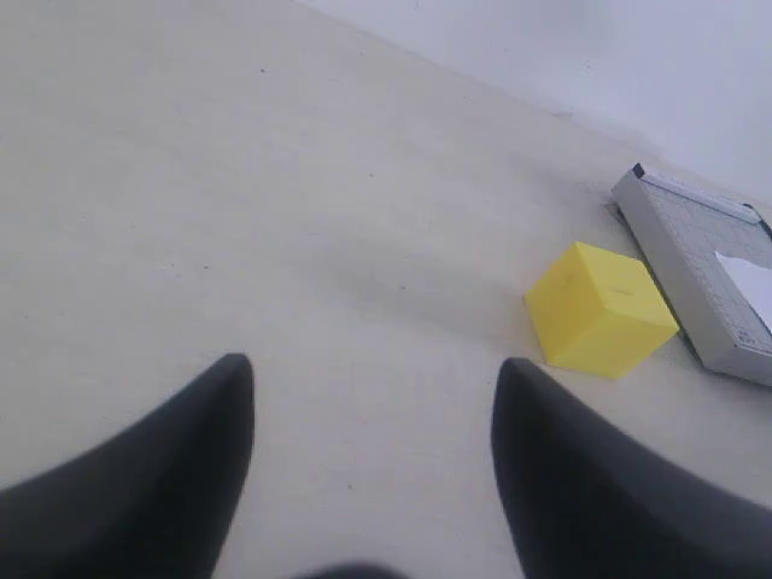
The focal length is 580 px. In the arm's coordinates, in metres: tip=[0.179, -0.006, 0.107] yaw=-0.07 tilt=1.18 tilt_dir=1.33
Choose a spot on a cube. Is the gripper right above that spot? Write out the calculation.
Cube: at (600, 309)
Spot straight below the gripper: below the picture
Error right in the picture: about 0.190 m
Error up in the picture: about 0.165 m
Picture right, in the arm's axes = (cos(yaw), sin(yaw)) = (cos(-0.07), sin(-0.07)) = (0.998, -0.070)
Picture up, in the arm's axes = (-sin(yaw), cos(yaw)) = (0.070, 0.998)
Move = error right * picture right + error up * picture up = 0.190 * (0.998, -0.070) + 0.165 * (0.070, 0.998) = (0.201, 0.151) m
Goal = tip + move = (0.179, -0.006) + (0.201, 0.151) = (0.380, 0.145) m
Length of the move = sqrt(0.201^2 + 0.151^2) = 0.251 m
Lined up (within 0.02 m)? 0.251 >= 0.02, so no
